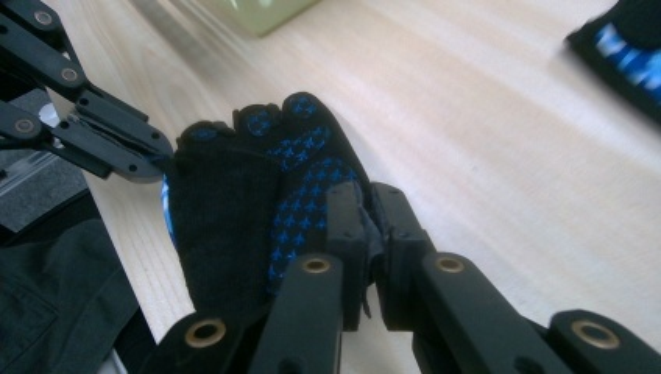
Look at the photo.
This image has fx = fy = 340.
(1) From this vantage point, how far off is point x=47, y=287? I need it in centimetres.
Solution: 24.4 centimeters
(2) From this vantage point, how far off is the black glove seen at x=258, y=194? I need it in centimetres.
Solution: 12.1 centimeters
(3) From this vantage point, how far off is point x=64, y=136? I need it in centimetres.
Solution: 12.5 centimeters
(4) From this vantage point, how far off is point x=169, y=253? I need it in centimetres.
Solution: 15.0 centimeters
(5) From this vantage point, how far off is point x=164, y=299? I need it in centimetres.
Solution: 14.0 centimeters
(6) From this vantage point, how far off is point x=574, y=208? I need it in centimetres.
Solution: 13.0 centimeters
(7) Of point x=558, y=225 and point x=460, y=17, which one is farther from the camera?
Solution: point x=460, y=17
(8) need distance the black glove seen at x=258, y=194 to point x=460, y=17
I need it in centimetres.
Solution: 15.6 centimeters
